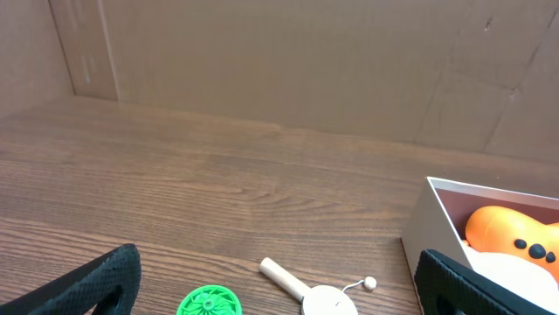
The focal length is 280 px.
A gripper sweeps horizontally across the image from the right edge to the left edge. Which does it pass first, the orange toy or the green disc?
the orange toy
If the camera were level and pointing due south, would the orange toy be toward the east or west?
west
